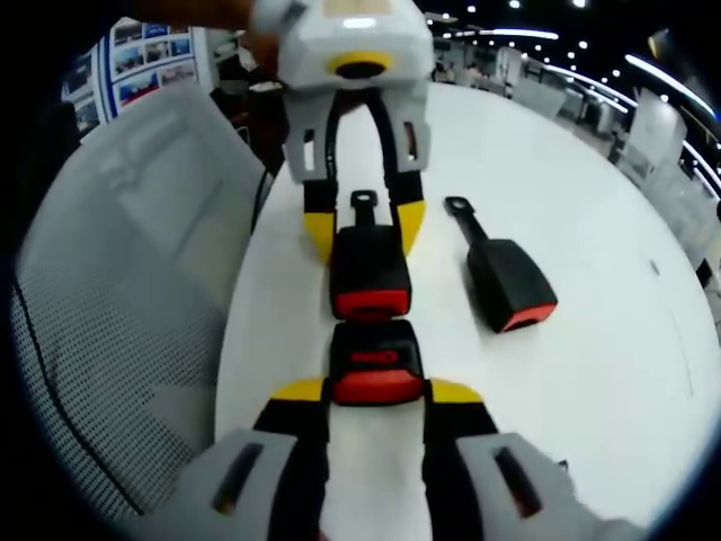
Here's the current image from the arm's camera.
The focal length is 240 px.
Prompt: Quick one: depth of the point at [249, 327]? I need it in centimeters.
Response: Close to 15.7cm.

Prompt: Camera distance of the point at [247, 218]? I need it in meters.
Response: I'd say 0.235m.

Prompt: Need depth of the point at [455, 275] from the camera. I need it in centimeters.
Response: Roughly 18.0cm from the viewpoint.

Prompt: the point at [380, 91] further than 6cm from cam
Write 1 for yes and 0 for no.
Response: 1

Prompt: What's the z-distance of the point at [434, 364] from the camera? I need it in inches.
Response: I'd estimate 5.5in.

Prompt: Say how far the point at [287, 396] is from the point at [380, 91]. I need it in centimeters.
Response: I get 16.9cm.

